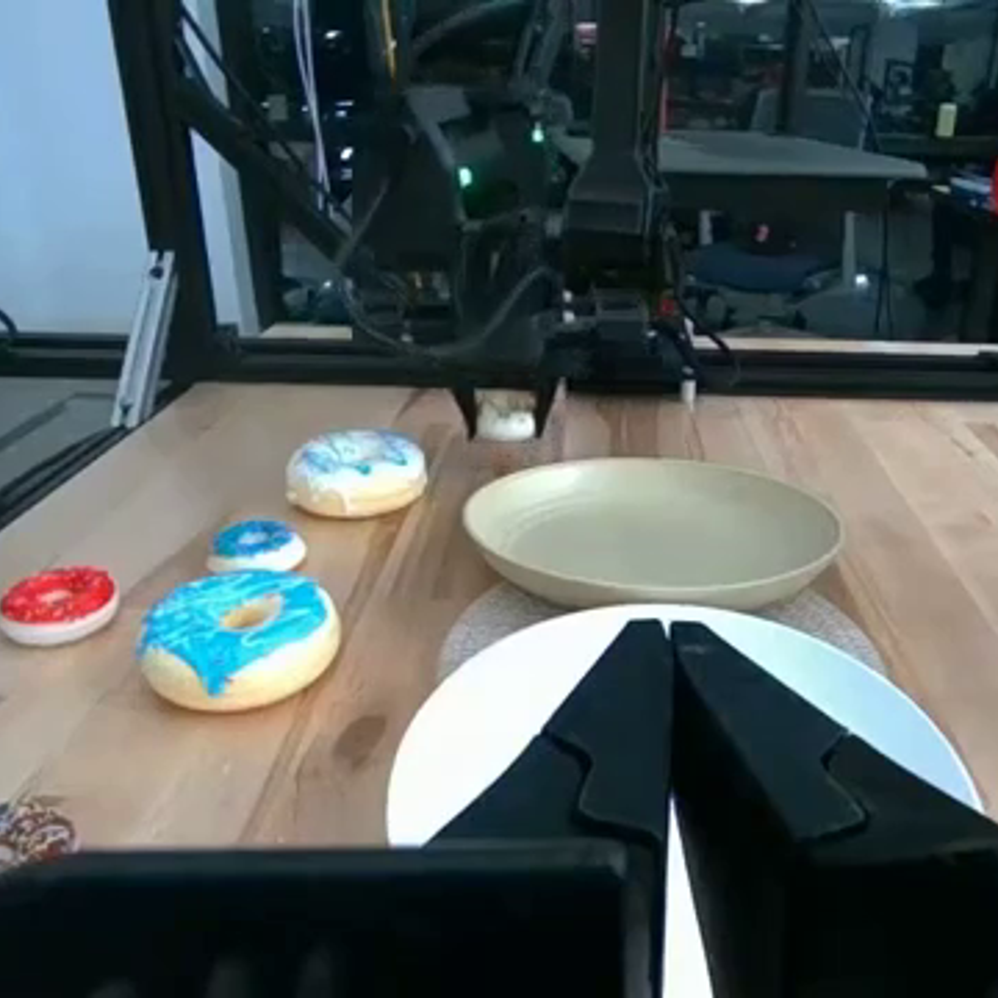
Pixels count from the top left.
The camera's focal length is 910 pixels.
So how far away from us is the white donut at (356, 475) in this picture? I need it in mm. About 530 mm.
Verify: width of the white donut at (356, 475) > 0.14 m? nope
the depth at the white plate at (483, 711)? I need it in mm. It's roughly 335 mm from the lens.
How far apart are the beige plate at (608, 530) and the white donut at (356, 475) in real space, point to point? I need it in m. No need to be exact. roughly 0.15 m
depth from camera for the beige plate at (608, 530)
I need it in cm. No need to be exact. Its depth is about 51 cm.
